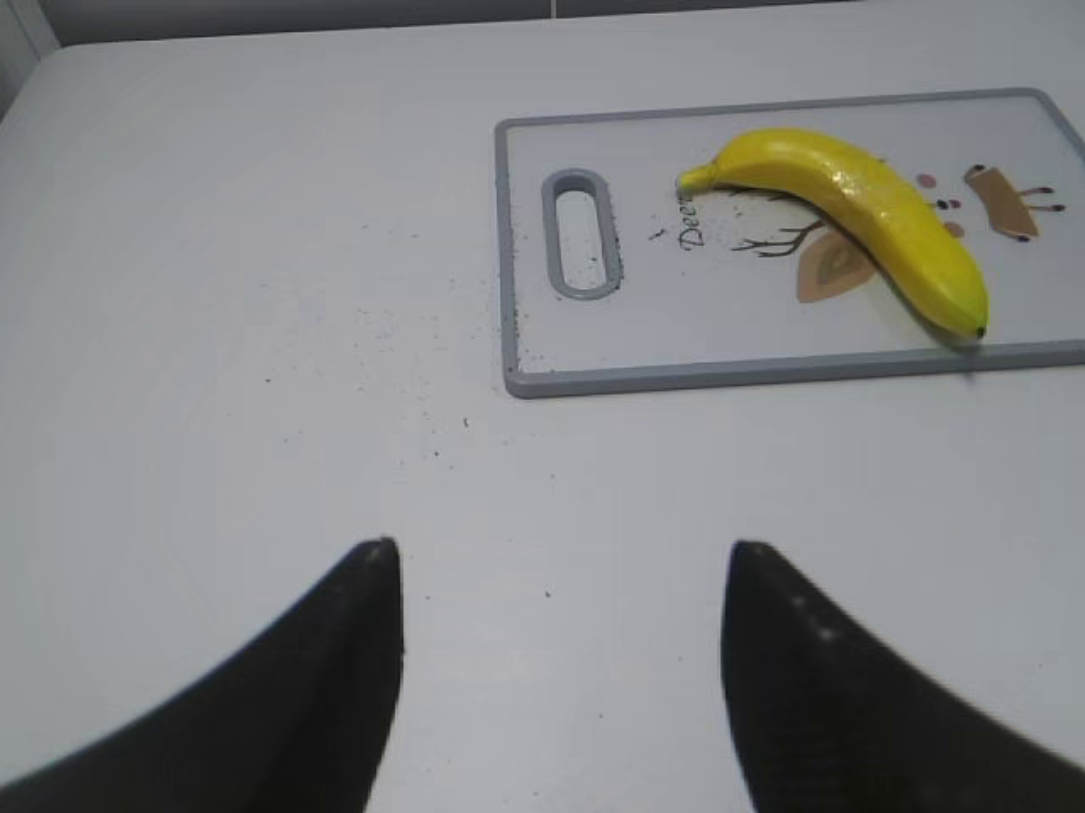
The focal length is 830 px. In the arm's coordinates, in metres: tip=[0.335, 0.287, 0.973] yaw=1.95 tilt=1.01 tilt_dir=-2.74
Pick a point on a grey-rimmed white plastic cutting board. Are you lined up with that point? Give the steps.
Grey-rimmed white plastic cutting board: at (702, 314)
Spot straight below the gripper: below the picture
Gap right in the picture ≈ 0.072 m
Gap up in the picture ≈ 0.257 m
Picture right, in the arm's axes = (cos(yaw), sin(yaw)) = (cos(1.95), sin(1.95)) = (-0.370, 0.929)
Picture up, in the arm's axes = (-sin(yaw), cos(yaw)) = (-0.929, -0.370)
Move = gap right × picture right + gap up × picture up = 0.072 × (-0.370, 0.929) + 0.257 × (-0.929, -0.370) = (-0.265, -0.028) m
Goal = tip + move = (0.335, 0.287) + (-0.265, -0.028) = (0.070, 0.259) m
Distance to move = √((-0.265)² + (-0.028)²) = 0.266 m
Lined up (within 0.02 m)? 0.266 ≥ 0.02, so no
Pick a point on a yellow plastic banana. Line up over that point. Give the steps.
Yellow plastic banana: at (816, 168)
Spot straight below the gripper: below the picture
Gap right in the picture ≈ 0.140 m
Gap up in the picture ≈ 0.335 m
Picture right, in the arm's axes = (cos(yaw), sin(yaw)) = (cos(1.95), sin(1.95)) = (-0.370, 0.929)
Picture up, in the arm's axes = (-sin(yaw), cos(yaw)) = (-0.929, -0.370)
Move = gap right × picture right + gap up × picture up = 0.140 × (-0.370, 0.929) + 0.335 × (-0.929, -0.370) = (-0.363, 0.006) m
Goal = tip + move = (0.335, 0.287) + (-0.363, 0.006) = (-0.028, 0.293) m
Distance to move = √((-0.363)² + 0.006²) = 0.363 m
Already lined up (within 0.02 m)? 0.363 ≥ 0.02, so no
